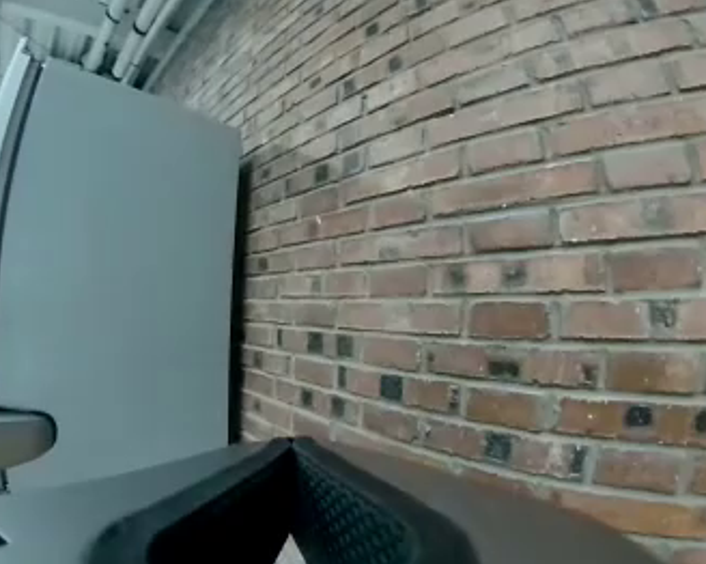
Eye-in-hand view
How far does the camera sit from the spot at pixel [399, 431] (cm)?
About 51.1 centimeters.
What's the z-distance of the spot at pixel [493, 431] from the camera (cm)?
Estimated at 42.2 centimeters.
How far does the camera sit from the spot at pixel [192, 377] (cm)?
The depth is 64.3 centimeters.
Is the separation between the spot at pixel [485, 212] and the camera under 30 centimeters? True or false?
False
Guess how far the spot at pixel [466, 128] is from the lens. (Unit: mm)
Roughly 474 millimeters.
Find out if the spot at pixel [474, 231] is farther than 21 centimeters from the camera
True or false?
True
